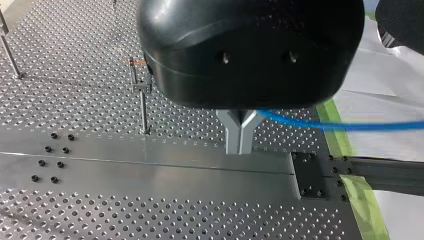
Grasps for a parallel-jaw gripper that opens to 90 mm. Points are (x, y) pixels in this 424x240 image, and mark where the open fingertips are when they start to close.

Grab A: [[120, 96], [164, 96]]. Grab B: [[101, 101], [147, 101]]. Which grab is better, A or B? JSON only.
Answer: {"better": "A", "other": "finger_hits_object"}

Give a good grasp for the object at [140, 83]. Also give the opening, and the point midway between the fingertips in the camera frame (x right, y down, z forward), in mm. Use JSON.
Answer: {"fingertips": [[121, 88], [160, 84]], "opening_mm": 67, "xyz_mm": [-129, -72, 534]}

